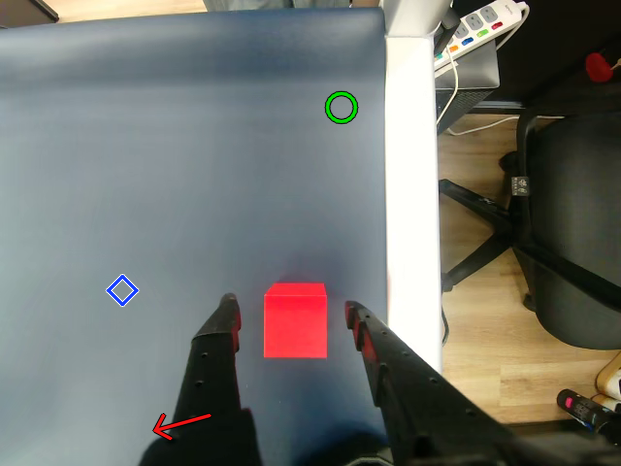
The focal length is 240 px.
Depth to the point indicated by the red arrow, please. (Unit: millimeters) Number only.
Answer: 199
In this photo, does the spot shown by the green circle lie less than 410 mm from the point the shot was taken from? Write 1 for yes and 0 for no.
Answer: 1
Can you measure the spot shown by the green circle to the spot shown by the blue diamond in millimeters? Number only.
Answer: 238
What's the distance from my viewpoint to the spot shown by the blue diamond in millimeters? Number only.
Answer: 200
